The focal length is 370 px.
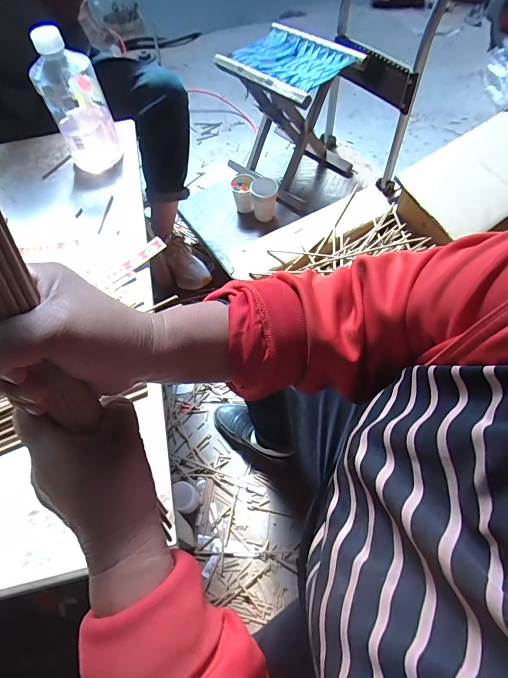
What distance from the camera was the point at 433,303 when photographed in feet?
0.81

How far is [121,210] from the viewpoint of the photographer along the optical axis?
627mm

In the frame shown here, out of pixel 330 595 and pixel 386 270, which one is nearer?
pixel 330 595

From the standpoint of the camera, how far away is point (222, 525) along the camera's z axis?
0.77m

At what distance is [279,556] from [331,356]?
61.0cm

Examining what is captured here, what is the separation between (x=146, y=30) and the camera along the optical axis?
1.91 meters

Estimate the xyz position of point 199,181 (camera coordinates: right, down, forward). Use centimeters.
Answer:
(-18.8, -54.9, 130.4)

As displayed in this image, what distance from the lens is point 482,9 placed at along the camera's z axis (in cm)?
173.0

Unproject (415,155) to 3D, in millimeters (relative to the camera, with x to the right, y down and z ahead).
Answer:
(577, -655, 1339)

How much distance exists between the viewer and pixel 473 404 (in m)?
0.19

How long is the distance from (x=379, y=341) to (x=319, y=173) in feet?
3.19

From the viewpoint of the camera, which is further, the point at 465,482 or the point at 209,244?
the point at 209,244

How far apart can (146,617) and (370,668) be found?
11.5 cm

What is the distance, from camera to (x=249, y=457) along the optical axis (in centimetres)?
83.2

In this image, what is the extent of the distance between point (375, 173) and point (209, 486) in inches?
37.95

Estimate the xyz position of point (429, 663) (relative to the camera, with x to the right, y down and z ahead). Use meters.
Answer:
(0.074, 0.137, 0.158)

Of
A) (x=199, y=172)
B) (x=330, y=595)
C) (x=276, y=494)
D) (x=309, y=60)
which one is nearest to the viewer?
(x=330, y=595)

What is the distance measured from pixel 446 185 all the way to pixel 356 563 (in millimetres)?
570

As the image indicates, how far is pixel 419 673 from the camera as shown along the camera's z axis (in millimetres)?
157

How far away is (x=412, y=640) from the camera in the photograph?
0.17 meters

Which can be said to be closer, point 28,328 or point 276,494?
point 28,328

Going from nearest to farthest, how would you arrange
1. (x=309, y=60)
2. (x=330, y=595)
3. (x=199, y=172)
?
(x=330, y=595) < (x=309, y=60) < (x=199, y=172)

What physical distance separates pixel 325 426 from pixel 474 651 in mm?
312
